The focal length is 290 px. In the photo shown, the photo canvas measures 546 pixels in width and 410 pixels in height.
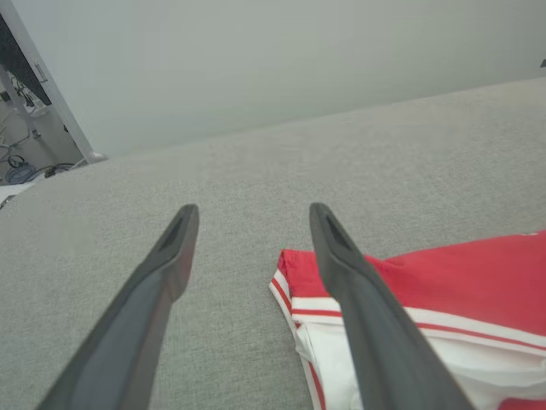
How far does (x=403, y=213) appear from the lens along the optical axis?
0.909 ft

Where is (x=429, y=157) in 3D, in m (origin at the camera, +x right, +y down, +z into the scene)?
(0.178, -0.055, 0.336)

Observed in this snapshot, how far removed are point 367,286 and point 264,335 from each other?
156 millimetres

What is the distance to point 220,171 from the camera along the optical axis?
346 mm

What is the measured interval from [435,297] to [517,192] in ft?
0.542

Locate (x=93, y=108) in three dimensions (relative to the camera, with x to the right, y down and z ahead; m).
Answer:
(-0.392, -0.211, 0.568)

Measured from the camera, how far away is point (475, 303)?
0.667ft

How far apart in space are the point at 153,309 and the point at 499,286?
0.788 feet

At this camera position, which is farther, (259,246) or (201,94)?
(201,94)

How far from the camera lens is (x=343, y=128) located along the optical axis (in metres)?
0.400

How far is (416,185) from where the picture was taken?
30.3 cm

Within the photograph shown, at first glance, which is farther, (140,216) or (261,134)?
(261,134)

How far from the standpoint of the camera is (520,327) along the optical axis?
0.188 m

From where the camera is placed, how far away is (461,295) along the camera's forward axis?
0.209 meters

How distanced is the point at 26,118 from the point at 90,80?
3.670 feet

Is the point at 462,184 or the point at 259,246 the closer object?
the point at 259,246

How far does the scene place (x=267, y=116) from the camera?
67.1cm

